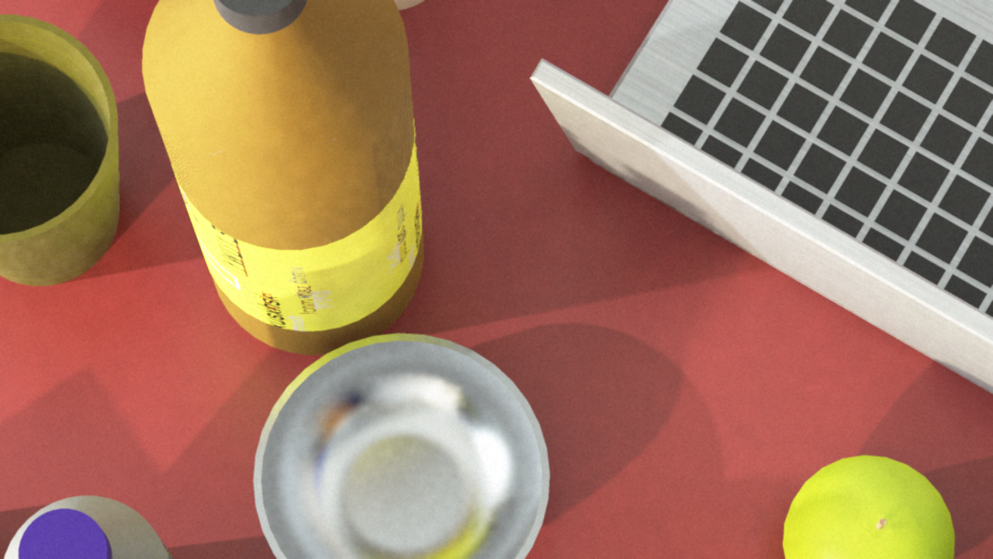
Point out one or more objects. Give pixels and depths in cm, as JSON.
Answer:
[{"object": "bowl", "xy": [401, 457], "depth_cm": 111.8}]

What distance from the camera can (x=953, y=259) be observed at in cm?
113.2

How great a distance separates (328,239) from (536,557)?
19.7 cm

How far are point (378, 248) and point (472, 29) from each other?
0.581ft

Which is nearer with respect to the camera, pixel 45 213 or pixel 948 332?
pixel 948 332

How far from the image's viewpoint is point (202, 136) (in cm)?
90.1

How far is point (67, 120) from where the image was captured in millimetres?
1125

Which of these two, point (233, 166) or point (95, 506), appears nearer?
point (233, 166)

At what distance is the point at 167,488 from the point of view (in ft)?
3.669

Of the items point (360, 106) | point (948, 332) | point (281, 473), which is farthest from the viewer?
point (281, 473)

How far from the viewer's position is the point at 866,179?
3.740 ft

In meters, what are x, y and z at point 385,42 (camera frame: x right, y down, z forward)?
(-0.036, -0.077, 0.908)

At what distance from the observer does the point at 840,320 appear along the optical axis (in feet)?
3.732

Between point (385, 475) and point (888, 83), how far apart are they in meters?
0.263

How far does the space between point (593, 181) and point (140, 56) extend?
0.647 feet

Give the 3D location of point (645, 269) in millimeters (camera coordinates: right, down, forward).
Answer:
(61, -4, 1143)

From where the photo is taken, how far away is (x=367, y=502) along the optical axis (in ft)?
3.651

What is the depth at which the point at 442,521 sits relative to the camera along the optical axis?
111.1cm
